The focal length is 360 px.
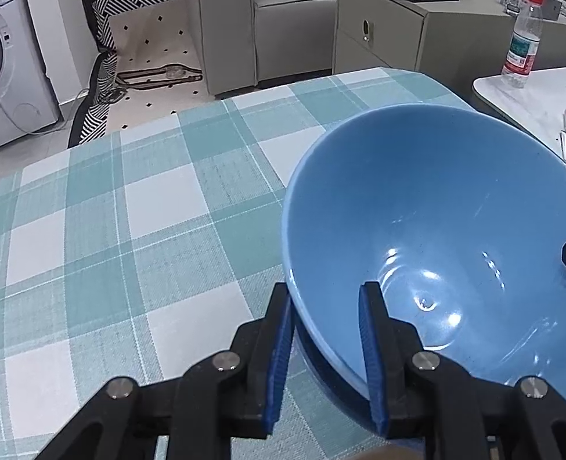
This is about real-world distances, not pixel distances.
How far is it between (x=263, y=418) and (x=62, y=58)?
152.2 cm

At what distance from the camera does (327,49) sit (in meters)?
1.210

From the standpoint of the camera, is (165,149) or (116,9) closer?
(165,149)

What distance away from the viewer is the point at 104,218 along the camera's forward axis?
12.45 inches

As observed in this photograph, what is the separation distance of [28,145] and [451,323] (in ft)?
5.216

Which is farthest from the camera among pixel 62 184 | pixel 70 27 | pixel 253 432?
pixel 70 27

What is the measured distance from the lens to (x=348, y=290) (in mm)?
171

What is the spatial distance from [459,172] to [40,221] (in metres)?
0.388

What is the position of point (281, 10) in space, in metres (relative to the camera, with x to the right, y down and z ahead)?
(-0.024, -0.728, 1.029)

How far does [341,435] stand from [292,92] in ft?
1.290

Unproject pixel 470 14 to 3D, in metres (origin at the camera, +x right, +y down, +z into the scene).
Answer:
(0.393, -0.461, 0.585)

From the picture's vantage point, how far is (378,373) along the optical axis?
79 mm

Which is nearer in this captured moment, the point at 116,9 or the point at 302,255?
the point at 302,255

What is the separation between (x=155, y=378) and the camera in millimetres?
222

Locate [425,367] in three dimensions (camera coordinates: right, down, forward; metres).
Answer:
(0.032, 0.033, 0.074)

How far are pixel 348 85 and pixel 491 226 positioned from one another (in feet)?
1.073

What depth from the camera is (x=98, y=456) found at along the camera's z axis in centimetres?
5.1

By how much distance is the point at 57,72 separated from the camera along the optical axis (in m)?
1.127

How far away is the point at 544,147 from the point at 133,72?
1.701 m

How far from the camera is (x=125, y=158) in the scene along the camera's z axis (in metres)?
0.372

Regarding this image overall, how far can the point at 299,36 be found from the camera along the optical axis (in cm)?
113.2

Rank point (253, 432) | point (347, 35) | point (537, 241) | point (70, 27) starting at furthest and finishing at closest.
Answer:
point (70, 27) → point (347, 35) → point (537, 241) → point (253, 432)
